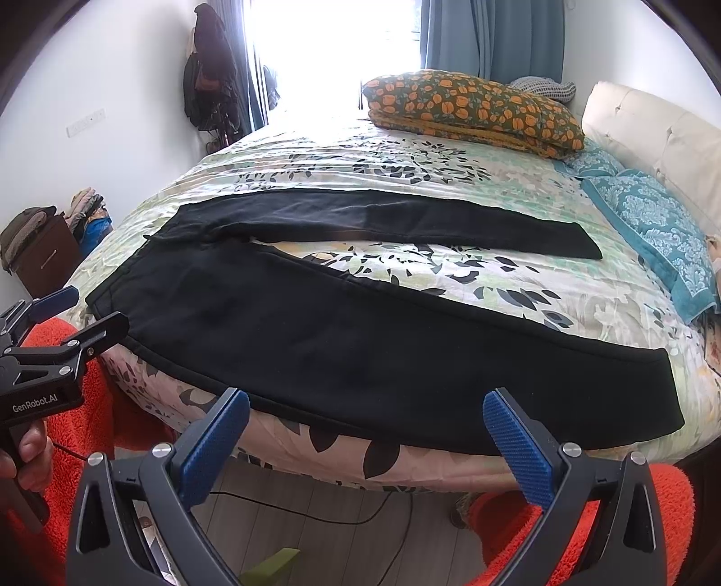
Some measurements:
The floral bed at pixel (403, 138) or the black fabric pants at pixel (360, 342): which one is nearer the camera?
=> The black fabric pants
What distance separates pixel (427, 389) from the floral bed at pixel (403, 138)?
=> 98.8 cm
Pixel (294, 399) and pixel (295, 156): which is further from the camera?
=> Pixel (295, 156)
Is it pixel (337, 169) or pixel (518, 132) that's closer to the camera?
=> Pixel (337, 169)
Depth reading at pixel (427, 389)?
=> 24.3 cm
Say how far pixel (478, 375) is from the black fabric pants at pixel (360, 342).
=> 12.3 cm
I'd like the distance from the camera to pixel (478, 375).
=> 25.1 cm
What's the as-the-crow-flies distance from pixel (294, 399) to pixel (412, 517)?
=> 50.9 cm
